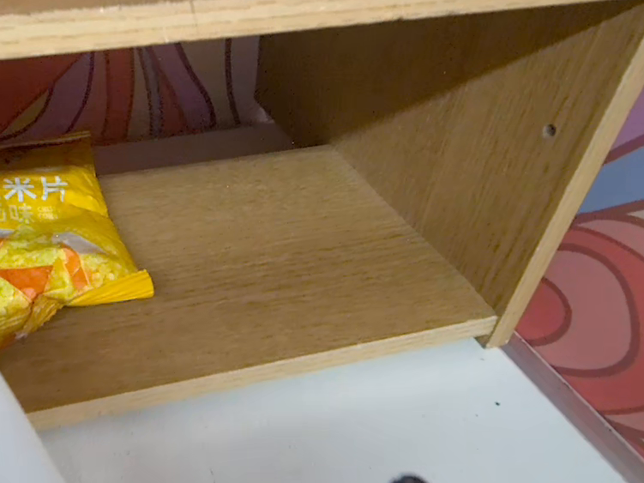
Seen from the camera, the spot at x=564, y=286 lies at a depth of 14.8in.
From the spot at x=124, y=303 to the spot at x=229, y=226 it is 3.3in.
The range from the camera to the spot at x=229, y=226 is 12.8in.
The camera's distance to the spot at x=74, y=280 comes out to 9.2in.
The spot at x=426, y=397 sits 11.6in from the camera.
